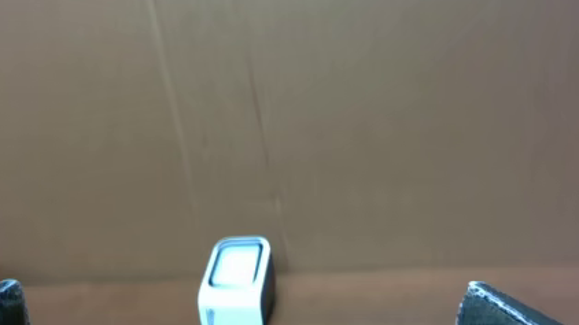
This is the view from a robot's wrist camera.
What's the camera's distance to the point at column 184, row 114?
Around 69.6 centimeters.
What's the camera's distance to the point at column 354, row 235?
Around 70.4 centimeters.
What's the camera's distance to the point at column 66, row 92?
Around 72.4 centimeters.
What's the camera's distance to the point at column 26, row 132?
Around 76.4 centimeters.
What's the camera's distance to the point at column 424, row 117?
Around 63.3 centimeters.
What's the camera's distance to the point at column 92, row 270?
Around 82.7 centimeters.
